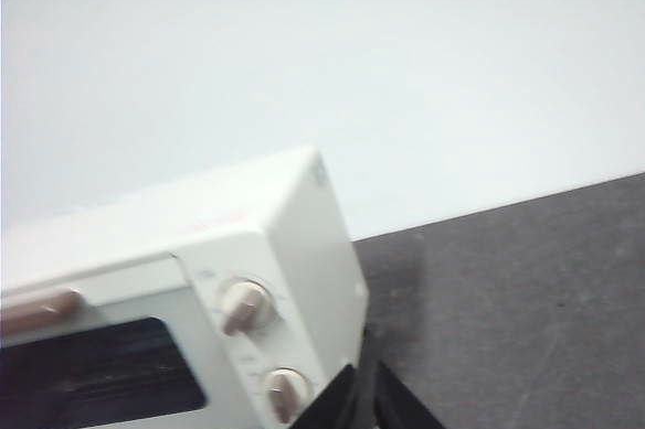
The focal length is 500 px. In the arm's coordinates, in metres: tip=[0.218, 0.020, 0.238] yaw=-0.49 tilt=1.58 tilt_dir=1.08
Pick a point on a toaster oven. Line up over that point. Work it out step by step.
Toaster oven: pixel (180, 314)
Going straight down, the gripper lands: below the image
Offset right in the image ~ -0.147 m
Offset up in the image ~ 0.206 m
Image right, in the arm's axes = (cos(yaw), sin(yaw)) = (cos(-0.49), sin(-0.49)) = (0.882, -0.471)
Image up, in the arm's axes = (-sin(yaw), cos(yaw)) = (0.471, 0.882)
Move = offset right * image right + offset up * image up = -0.147 * (0.882, -0.471) + 0.206 * (0.471, 0.882) = (-0.033, 0.251) m
Goal = tip + move = (0.218, 0.020) + (-0.033, 0.251) = (0.185, 0.271) m
Distance to move = sqrt((-0.033)**2 + 0.251**2) = 0.253 m
Lined up already (within 0.02 m)? 0.253 >= 0.02, so no
